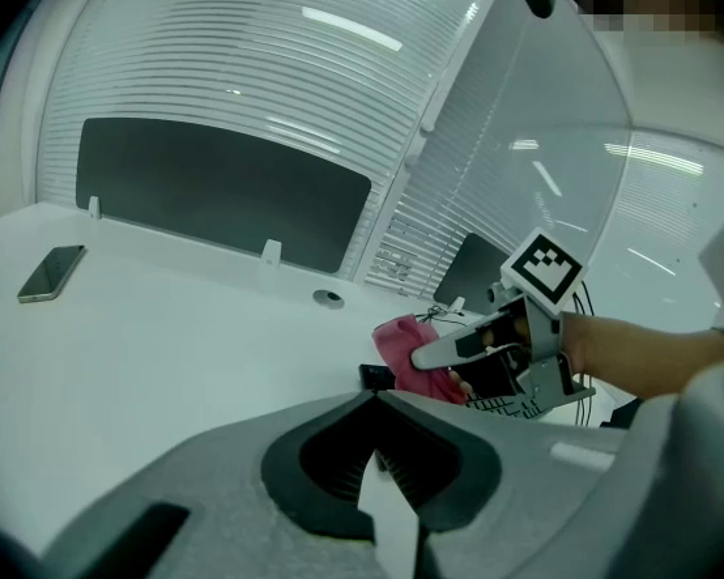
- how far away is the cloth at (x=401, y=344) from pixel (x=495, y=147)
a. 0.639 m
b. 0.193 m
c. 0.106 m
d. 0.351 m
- a
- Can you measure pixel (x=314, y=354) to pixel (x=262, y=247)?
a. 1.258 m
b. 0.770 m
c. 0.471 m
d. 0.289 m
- d
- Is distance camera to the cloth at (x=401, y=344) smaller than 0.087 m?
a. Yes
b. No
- b
